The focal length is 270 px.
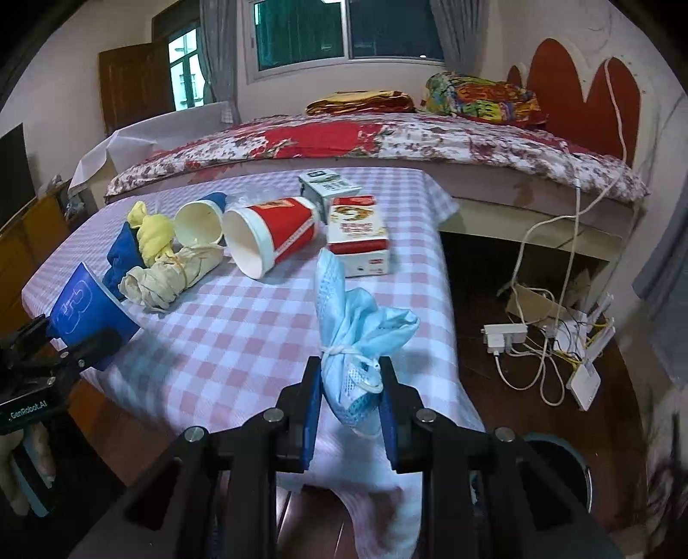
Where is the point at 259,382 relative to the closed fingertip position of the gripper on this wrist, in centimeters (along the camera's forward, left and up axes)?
(3.0, 5.8, -1.9)

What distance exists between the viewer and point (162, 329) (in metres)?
0.204

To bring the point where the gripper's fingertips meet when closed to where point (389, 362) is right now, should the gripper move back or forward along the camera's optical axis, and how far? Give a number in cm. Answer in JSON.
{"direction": "back", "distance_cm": 2.0}

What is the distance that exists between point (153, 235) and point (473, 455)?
13.83 inches

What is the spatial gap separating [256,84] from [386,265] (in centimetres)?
239.4

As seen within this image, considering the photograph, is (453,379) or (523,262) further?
(523,262)

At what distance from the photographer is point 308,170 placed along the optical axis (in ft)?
1.720

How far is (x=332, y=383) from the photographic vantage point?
0.103 meters

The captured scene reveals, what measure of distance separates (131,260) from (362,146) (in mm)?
489

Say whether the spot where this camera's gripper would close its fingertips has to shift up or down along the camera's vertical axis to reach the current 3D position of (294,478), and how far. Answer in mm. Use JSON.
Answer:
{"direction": "down", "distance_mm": 72}

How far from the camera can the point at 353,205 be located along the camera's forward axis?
0.890 ft

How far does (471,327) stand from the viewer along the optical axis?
719 millimetres

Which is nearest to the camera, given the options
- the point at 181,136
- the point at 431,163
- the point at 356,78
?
the point at 431,163

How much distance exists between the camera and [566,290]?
2.181 feet

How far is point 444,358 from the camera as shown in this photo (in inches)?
6.49

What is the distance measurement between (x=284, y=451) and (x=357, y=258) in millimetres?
171

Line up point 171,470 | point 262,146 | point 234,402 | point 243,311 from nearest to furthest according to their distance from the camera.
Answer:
point 171,470 < point 234,402 < point 243,311 < point 262,146

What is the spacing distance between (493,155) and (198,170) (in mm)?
757

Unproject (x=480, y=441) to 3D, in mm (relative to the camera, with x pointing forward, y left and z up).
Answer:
(65, -41, -44)

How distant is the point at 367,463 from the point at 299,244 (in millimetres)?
201

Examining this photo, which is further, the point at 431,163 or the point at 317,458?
the point at 431,163

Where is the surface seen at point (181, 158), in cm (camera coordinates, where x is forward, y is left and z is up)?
(60.2, 49.9, 41.8)

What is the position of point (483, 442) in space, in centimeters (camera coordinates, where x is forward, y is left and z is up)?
(6.4, -4.2, -4.5)

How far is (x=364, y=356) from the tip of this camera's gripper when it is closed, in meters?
0.020

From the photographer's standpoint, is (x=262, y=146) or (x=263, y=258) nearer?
(x=263, y=258)

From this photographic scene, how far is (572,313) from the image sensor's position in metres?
0.666

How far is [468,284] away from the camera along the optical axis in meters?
0.857
